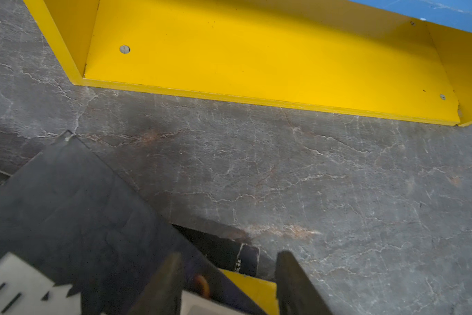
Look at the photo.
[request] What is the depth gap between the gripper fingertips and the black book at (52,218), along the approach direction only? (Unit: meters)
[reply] 0.022 m forward.
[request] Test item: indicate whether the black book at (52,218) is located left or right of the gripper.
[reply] The black book at (52,218)? left.
